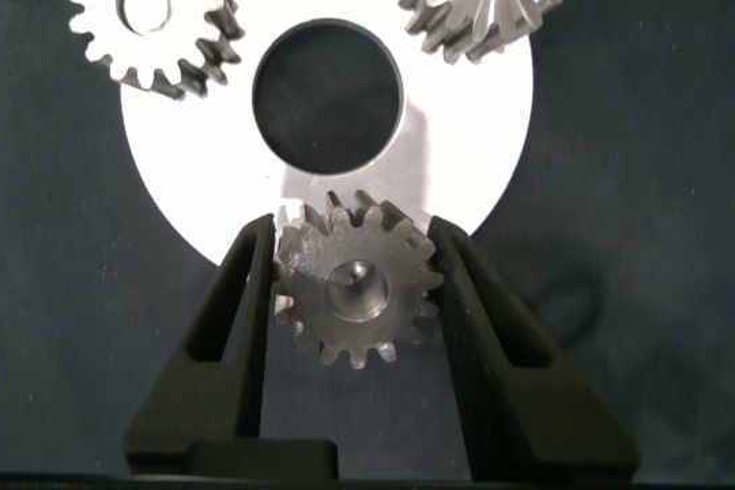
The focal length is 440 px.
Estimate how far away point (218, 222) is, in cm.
16.0
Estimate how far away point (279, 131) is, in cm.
15.6
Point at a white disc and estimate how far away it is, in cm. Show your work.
Position in the image: (218, 178)
Edge pixels: (129, 144), (531, 95)
Span in pixels = √((531 − 129)² + (144 − 95)²) = 405 px
Physical span ≈ 14.0 cm
Depth = focal length × physical span ÷ span in pixels = 440 × 14.0 ÷ 405 = 15.2 cm
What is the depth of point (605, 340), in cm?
17.7
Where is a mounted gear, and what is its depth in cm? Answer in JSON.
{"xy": [471, 26], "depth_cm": 12.0}
